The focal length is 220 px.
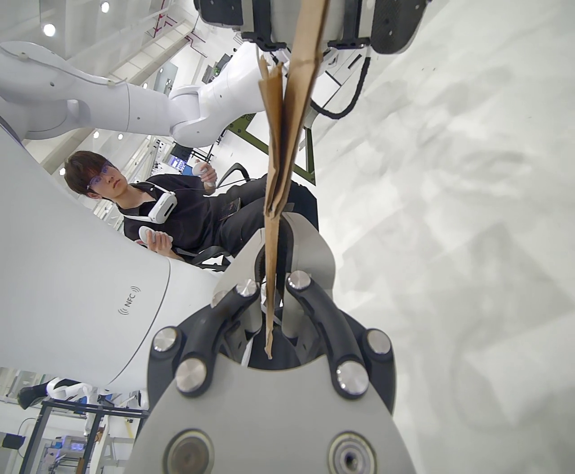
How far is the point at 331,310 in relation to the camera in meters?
0.074

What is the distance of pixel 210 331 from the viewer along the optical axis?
0.069 metres

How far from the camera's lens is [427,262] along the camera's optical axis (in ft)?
0.685

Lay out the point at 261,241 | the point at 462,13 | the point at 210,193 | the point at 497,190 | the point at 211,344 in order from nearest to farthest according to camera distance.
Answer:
the point at 211,344, the point at 261,241, the point at 497,190, the point at 462,13, the point at 210,193

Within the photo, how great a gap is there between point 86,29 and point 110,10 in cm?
71.6

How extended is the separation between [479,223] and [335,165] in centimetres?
27.1

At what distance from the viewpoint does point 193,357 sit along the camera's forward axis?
0.061 m

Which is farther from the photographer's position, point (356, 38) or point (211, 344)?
point (356, 38)

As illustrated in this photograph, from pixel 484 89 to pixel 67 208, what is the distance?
51.2 cm

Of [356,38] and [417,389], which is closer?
[356,38]

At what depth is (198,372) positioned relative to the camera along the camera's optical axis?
0.185 ft

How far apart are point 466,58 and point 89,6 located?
20.140 feet

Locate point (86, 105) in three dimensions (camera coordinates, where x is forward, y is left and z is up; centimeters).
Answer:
(35.2, 32.8, 21.3)

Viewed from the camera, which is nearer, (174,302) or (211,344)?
(211,344)

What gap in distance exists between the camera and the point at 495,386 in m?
0.134

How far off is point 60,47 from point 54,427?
631.1 centimetres

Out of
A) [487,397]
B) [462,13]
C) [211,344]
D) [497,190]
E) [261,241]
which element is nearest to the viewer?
[211,344]

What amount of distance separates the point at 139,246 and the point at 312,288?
1.181 feet

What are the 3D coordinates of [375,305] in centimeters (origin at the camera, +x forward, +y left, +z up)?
(24.2, -11.2, -8.8)

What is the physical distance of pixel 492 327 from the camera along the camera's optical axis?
0.148 meters

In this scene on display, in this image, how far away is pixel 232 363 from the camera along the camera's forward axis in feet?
0.202

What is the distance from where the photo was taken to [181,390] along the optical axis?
5.2cm

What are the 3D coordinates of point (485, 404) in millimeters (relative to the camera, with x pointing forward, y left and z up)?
(134, -150, -126)
